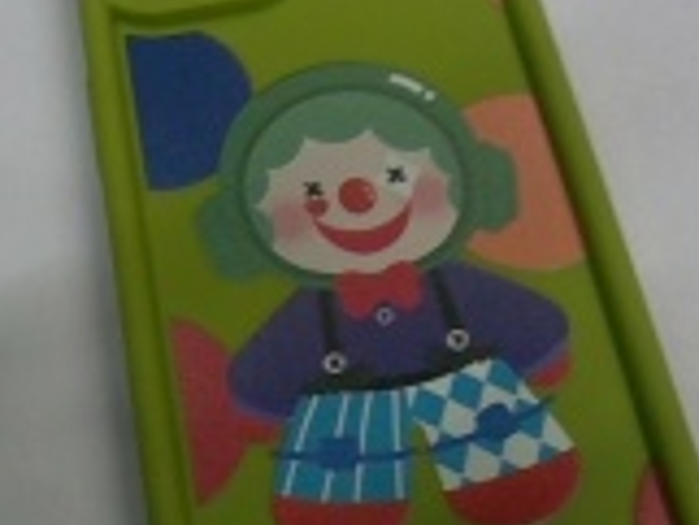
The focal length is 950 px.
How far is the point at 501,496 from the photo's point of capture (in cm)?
13.2

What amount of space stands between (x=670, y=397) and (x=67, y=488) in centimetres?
8.9

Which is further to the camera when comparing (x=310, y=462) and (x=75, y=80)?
(x=75, y=80)

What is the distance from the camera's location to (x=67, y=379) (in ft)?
0.478

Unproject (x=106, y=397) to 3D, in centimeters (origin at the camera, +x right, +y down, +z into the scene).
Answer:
(-3.9, 2.1, 14.5)

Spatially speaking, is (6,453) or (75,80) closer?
(6,453)

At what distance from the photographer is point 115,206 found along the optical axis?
144 millimetres

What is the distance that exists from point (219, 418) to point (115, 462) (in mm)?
21

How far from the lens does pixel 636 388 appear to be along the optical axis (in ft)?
0.456

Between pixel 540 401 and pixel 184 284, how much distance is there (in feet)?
0.178

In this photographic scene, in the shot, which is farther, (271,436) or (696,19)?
(696,19)

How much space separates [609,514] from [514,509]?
1.3cm

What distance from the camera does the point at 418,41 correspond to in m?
0.159

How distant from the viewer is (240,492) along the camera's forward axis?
12.9 cm

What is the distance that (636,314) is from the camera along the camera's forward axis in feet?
0.467

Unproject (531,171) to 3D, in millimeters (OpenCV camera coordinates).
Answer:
(27, -14, 151)

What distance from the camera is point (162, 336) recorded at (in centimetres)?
13.7

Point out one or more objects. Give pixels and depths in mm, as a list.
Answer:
- case [375, 258]: 144 mm
